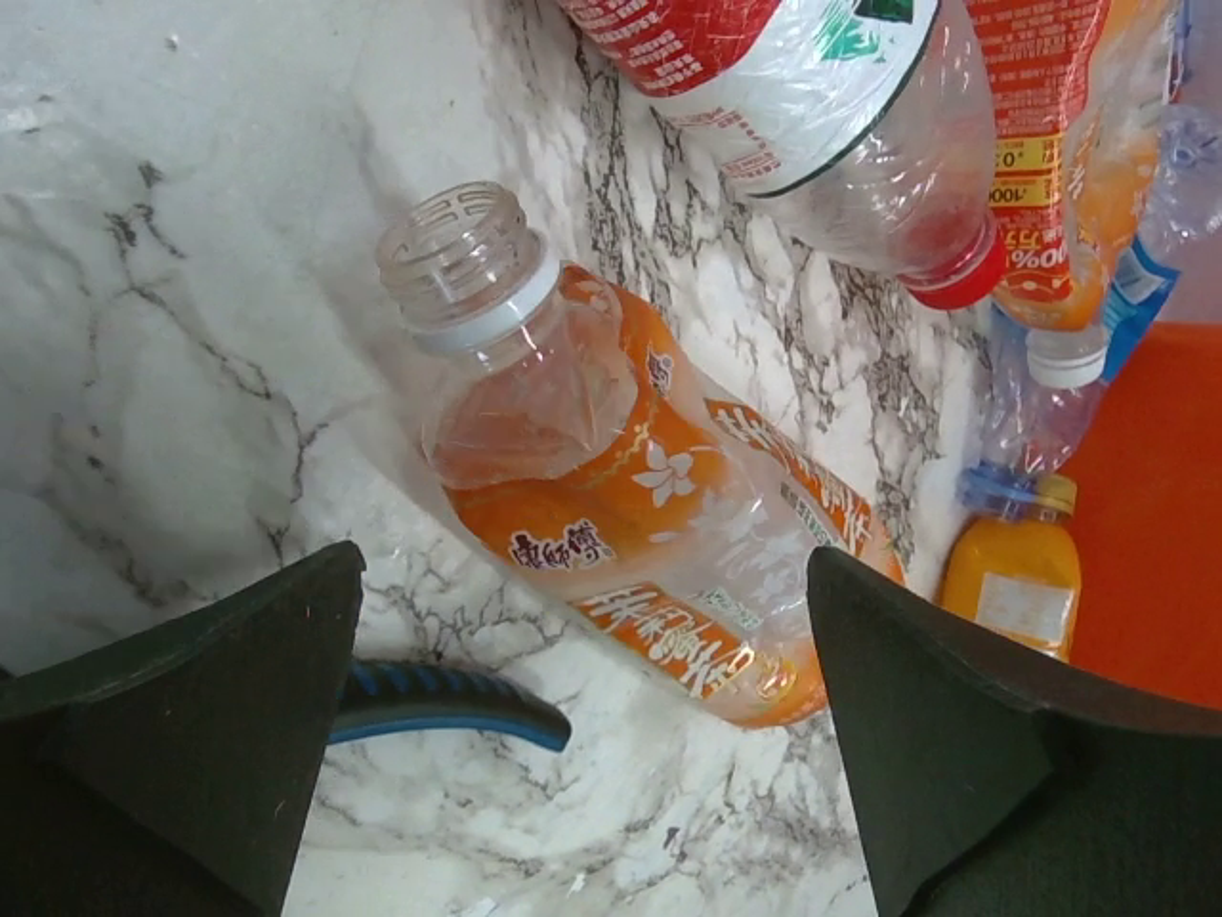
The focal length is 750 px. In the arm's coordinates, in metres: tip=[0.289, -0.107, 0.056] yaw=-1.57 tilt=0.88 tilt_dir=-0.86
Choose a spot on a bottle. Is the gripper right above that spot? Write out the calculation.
Bottle: at (613, 478)
Going straight down, the gripper lands at: (461, 499)
Error right in the picture: about 0.007 m
Error up in the picture: about 0.017 m
Picture right, in the arm's axes = (cos(yaw), sin(yaw)) = (cos(-1.57), sin(-1.57)) = (0.001, -1.000)
Picture up, in the arm's axes = (-sin(yaw), cos(yaw)) = (1.000, 0.001)
Move = error right * picture right + error up * picture up = 0.007 * (0.001, -1.000) + 0.017 * (1.000, 0.001) = (0.017, -0.007) m
New position = tip + move = (0.289, -0.107) + (0.017, -0.007) = (0.306, -0.114) m
Length of the move = sqrt(0.017^2 + (-0.007)^2) = 0.018 m
Lined up (within 0.02 m)? 0.018 < 0.02, so yes
